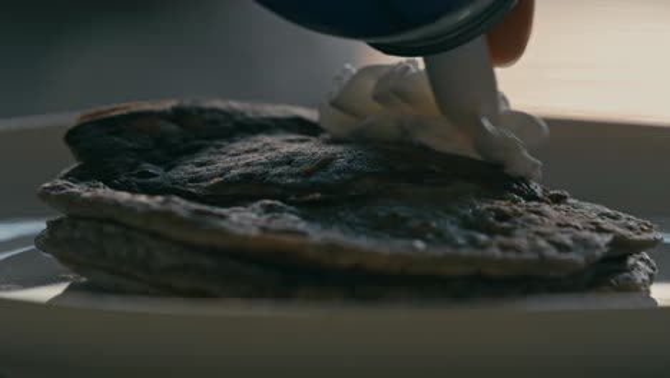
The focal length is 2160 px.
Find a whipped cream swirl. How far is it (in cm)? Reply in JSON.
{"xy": [423, 119], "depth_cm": 47.2}
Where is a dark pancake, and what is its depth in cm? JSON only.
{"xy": [318, 211], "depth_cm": 42.7}
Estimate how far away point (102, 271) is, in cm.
43.4
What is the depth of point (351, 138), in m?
0.481
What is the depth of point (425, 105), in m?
0.474
